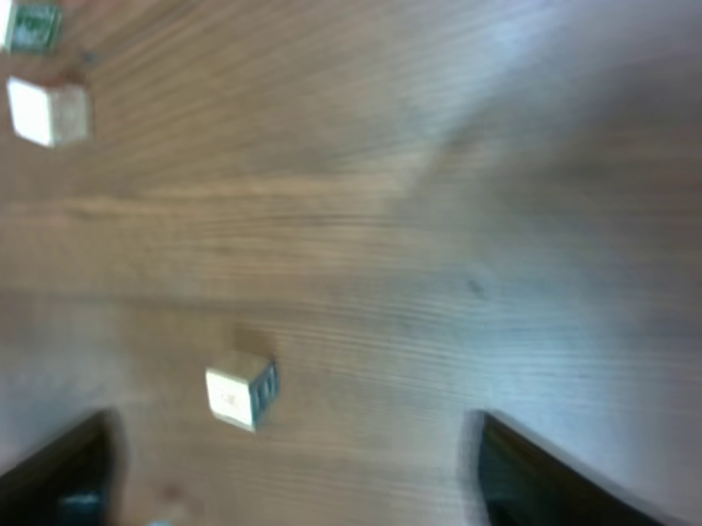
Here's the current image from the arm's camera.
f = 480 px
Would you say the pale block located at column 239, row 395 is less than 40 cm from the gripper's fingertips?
yep
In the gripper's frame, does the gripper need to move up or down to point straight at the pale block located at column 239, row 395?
down
